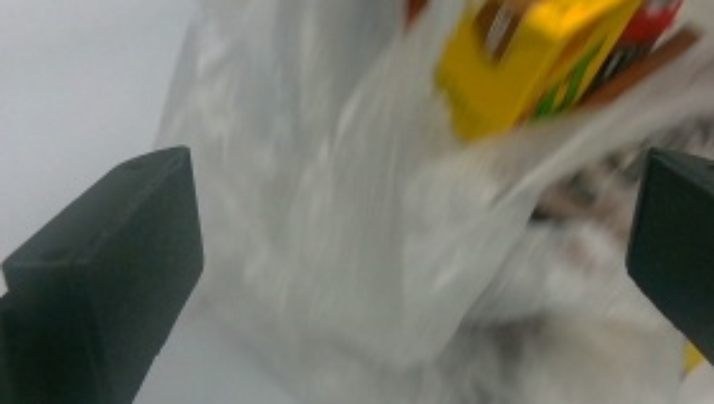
Ranking the spot at x=168, y=232 and the spot at x=494, y=367 by depth, the farther comes out as the spot at x=494, y=367.
The distance from the camera to the spot at x=692, y=270 is 3 inches.
Out of the spot at x=36, y=329 and the spot at x=26, y=128, closest to the camera is the spot at x=36, y=329.
